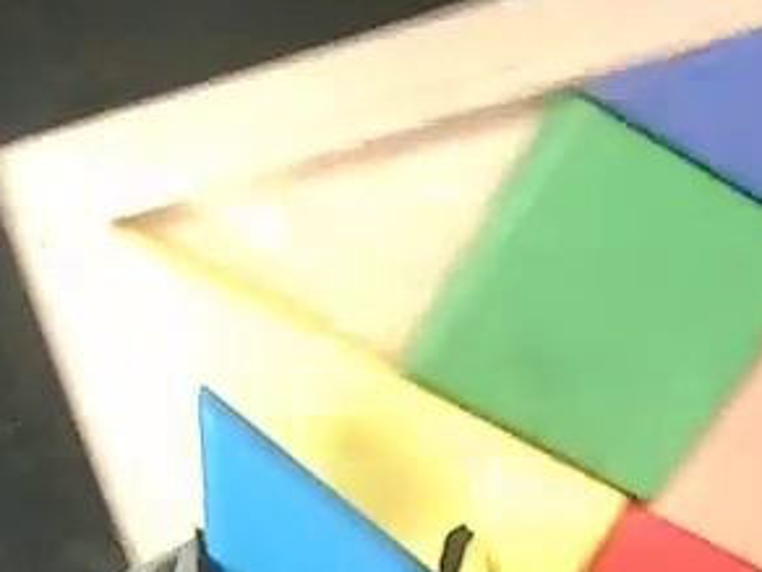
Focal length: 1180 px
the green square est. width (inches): 1.4
